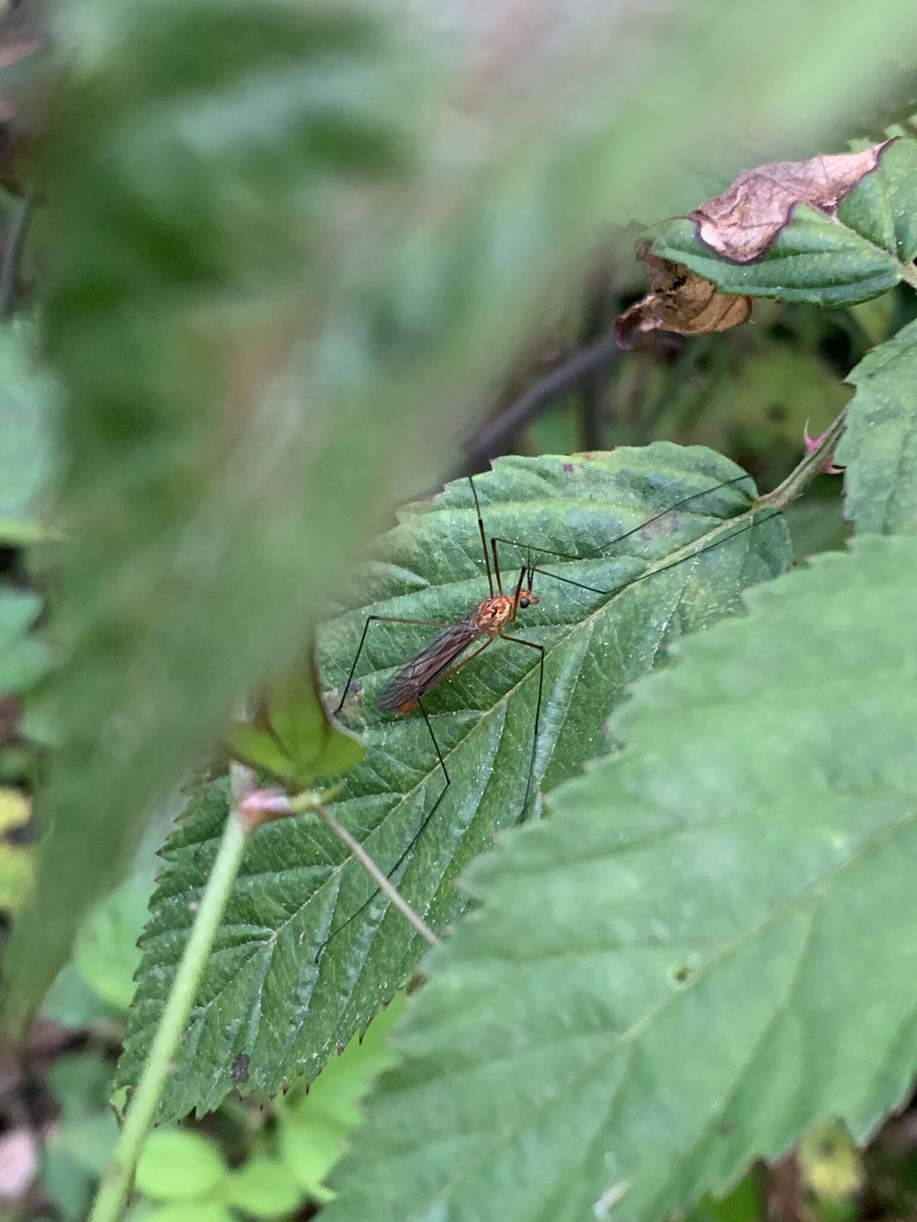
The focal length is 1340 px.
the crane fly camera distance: 12.3 centimetres
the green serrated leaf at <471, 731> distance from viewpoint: 11.7 centimetres
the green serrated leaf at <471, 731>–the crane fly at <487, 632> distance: 1.1 centimetres
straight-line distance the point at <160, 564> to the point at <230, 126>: 1.6 centimetres
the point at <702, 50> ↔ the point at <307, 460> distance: 2.0 centimetres
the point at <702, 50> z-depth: 4.8 centimetres
